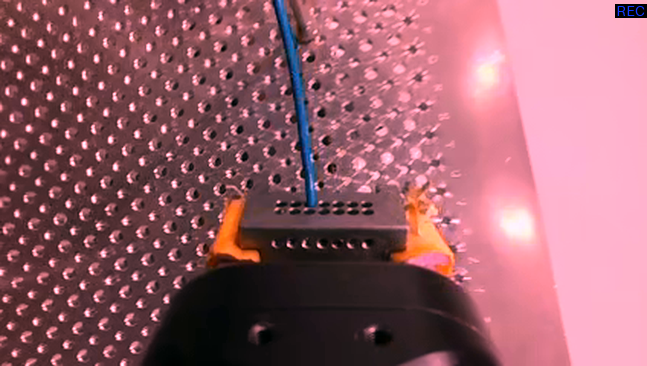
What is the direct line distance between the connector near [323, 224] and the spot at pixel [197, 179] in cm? ~23.0 cm
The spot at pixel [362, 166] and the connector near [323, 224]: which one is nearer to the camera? Looks like the connector near [323, 224].
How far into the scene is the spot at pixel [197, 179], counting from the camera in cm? The spot at pixel [197, 179] sits about 32.5 cm away.
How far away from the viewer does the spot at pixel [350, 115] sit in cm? 31.8 cm, roughly.
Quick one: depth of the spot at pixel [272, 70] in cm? It's 32.2 cm away.
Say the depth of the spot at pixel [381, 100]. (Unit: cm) 31.8 cm or so.
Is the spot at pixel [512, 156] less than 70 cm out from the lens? Yep.
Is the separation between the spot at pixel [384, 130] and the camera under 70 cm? Yep.
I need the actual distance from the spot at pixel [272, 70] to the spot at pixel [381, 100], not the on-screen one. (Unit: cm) I get 7.9 cm.
